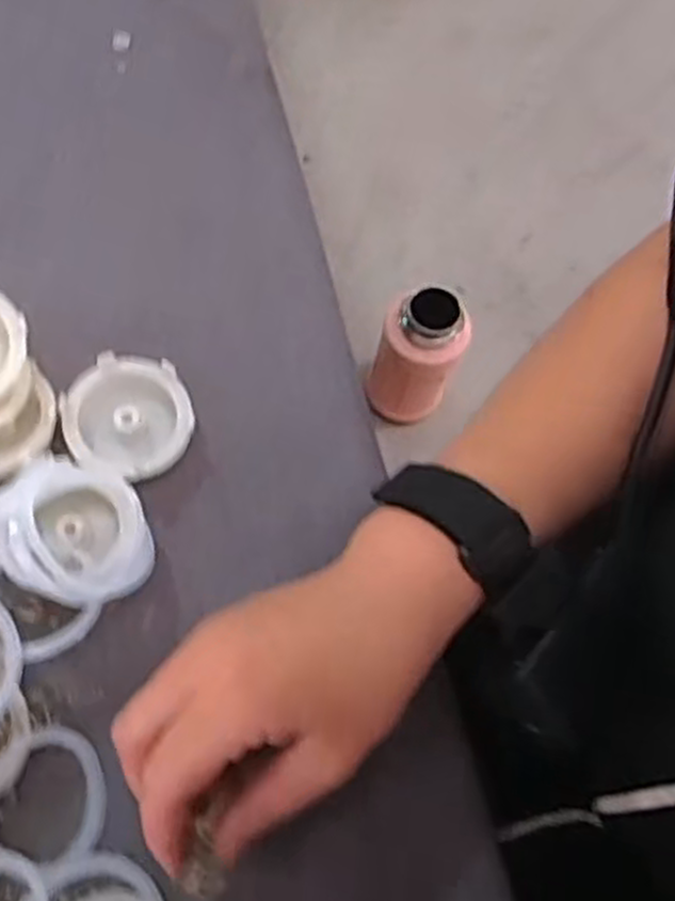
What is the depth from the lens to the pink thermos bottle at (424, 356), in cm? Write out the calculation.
Edges: (449, 289), (384, 420)
Physical size parallel to the image plane ~ 17.4 cm
Size in the image = sqrt((449 - 384)**2 + (420 - 289)**2) = 146 px
Focal length ~ 850 px
Distance = focal length * physical size / size in the image = 850 * 17.4 / 146 = 101.3 cm
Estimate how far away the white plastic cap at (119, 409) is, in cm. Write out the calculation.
Edges: (60, 416), (195, 416)
Physical size parallel to the image plane ~ 5.9 cm
Size in the image = 195 - 60 = 135 px
Distance = focal length * physical size / size in the image = 850 * 5.9 / 135 = 37.1 cm
